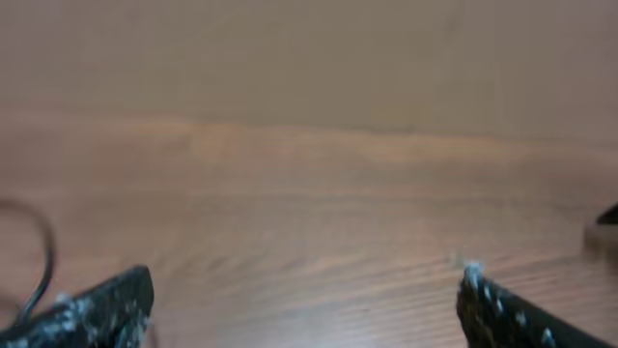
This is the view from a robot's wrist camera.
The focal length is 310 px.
Between the surface at (168, 260) and the surface at (216, 165), how far is it? Answer in centimetres. Just the number.
15.1
Between the surface at (161, 160) and the surface at (149, 101), how far is it? Answer in centimetres. Just the number.
10.9
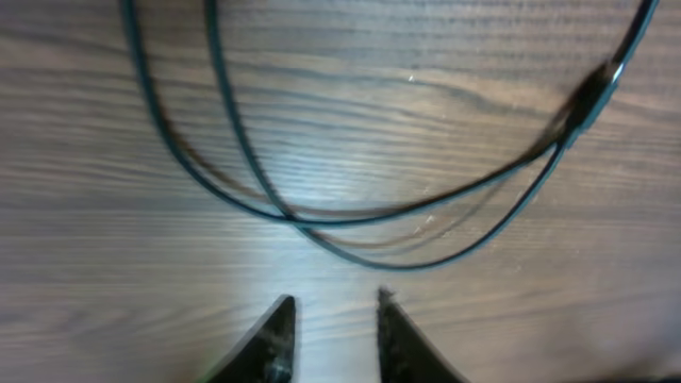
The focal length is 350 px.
Between the surface at (365, 362) and the surface at (481, 120), how far is it? Answer in centimetres. Just the number.
23.9
Between the surface at (194, 36) and the surface at (559, 83), how far is it? Answer in centimetres. Just the number.
15.7
